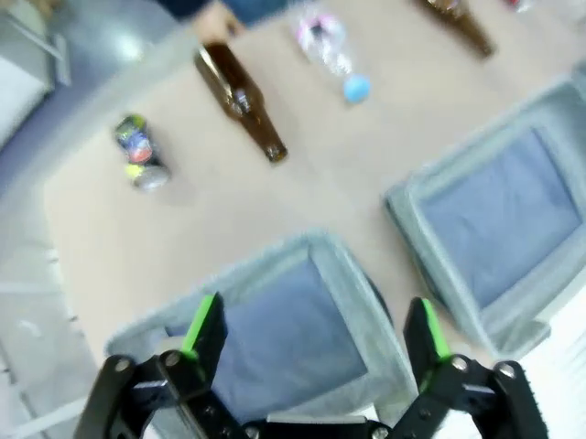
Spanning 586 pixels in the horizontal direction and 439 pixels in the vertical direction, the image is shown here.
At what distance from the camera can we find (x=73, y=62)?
54.60 inches

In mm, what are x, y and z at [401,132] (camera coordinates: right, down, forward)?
(132, -135, 399)

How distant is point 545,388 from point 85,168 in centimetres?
78.1

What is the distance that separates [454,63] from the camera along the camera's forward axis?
39.9 cm

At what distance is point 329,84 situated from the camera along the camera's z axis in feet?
1.351

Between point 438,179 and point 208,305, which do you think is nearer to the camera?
point 208,305

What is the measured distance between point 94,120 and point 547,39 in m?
1.705

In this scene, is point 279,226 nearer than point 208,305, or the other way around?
point 208,305

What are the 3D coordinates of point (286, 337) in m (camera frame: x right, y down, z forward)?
(-0.015, 0.113, 0.361)

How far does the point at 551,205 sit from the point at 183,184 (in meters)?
0.487

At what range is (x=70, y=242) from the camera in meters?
0.432

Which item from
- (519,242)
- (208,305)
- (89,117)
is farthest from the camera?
(89,117)

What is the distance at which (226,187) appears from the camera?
41.5cm

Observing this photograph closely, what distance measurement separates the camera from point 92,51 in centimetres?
138.0

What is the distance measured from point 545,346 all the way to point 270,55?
579 mm

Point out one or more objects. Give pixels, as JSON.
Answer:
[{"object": "blue can", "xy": [139, 152]}]

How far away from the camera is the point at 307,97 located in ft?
1.360

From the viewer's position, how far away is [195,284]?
406mm
